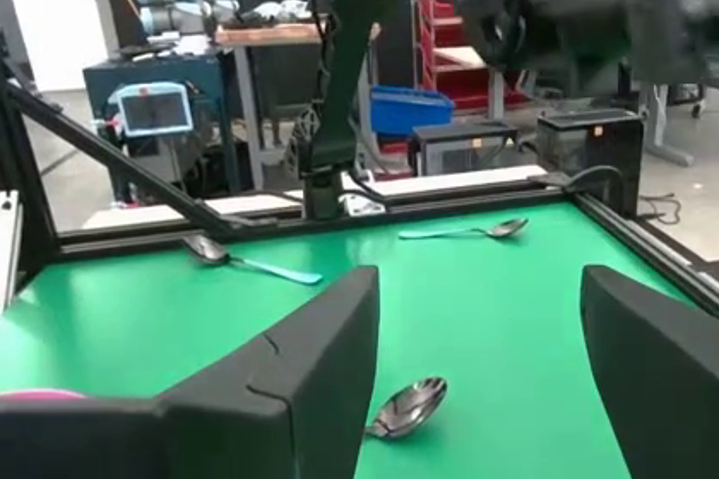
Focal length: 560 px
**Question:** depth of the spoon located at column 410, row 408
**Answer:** 41.4 cm

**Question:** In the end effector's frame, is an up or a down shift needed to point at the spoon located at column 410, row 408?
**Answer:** down

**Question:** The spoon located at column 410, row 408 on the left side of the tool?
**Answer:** yep

